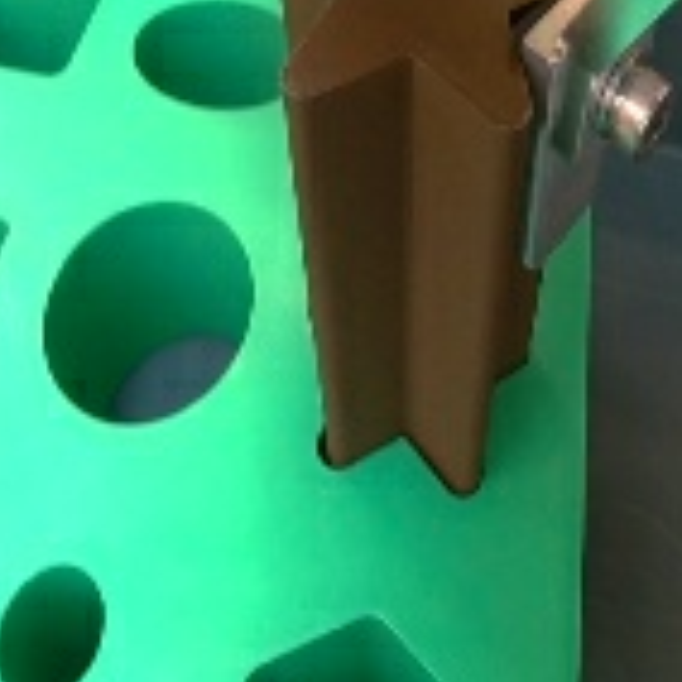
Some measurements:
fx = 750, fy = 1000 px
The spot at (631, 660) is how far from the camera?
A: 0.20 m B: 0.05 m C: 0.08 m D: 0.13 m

A

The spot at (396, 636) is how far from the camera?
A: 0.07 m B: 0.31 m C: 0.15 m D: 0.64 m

C

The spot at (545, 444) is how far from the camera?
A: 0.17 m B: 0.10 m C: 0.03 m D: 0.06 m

A

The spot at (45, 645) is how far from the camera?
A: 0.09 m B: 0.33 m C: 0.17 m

C

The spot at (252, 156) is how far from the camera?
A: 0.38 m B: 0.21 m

B

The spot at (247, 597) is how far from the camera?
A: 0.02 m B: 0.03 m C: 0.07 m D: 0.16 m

D

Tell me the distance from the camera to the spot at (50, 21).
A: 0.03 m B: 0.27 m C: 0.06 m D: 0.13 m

B

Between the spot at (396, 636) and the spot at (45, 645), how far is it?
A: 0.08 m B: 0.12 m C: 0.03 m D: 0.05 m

A

